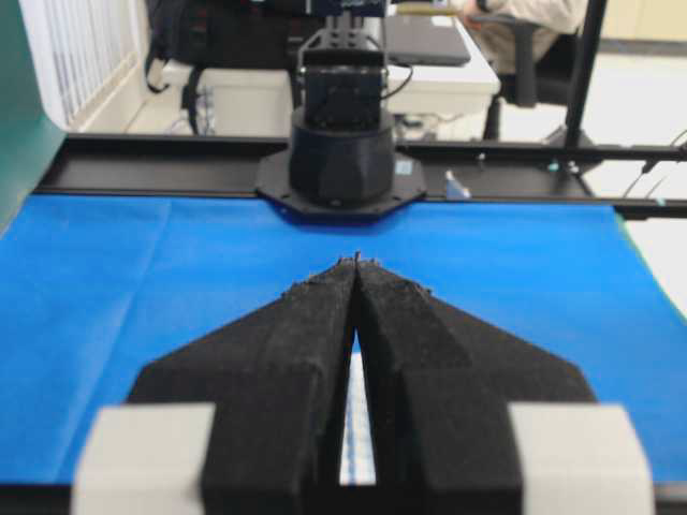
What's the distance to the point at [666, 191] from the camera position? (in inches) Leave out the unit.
35.0
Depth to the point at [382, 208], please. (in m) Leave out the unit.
0.795
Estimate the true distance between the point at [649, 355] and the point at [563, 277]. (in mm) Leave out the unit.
138
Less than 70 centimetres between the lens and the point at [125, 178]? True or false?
False.
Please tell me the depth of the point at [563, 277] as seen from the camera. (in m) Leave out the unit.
0.719
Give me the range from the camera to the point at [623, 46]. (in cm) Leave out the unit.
424.4
